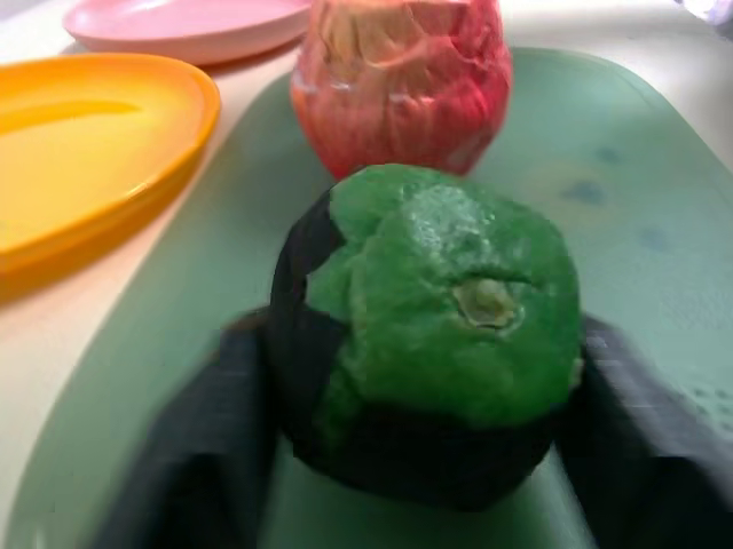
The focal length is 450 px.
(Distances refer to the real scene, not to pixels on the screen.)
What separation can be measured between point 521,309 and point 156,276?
127 millimetres

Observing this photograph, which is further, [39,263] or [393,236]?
[39,263]

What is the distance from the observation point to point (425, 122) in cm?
13.1

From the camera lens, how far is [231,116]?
23.6 centimetres

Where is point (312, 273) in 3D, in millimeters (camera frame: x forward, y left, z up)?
(68, 8, 0)

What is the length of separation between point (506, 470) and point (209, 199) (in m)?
0.153

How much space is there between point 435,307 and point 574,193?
12.5cm

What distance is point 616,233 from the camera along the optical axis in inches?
5.73

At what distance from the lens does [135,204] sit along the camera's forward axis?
167 millimetres

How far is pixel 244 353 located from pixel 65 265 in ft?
0.404

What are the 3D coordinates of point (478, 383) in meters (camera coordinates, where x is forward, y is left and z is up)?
(0.060, -0.015, -0.014)

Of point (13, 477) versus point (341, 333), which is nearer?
point (341, 333)

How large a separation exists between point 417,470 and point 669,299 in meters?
0.099

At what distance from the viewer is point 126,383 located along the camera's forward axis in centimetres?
11.9

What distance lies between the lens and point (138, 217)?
17.1 centimetres

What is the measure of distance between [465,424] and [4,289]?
0.167m

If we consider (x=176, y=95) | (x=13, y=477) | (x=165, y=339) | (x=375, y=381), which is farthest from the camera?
(x=176, y=95)

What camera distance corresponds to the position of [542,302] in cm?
6.6

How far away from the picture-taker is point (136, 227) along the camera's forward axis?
171 millimetres

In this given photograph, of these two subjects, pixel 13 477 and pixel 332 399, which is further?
pixel 13 477

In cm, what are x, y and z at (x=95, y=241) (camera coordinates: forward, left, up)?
(16.3, 9.9, 1.3)

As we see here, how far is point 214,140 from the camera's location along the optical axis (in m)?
0.218

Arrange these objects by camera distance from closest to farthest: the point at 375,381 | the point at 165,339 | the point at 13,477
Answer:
the point at 375,381
the point at 13,477
the point at 165,339
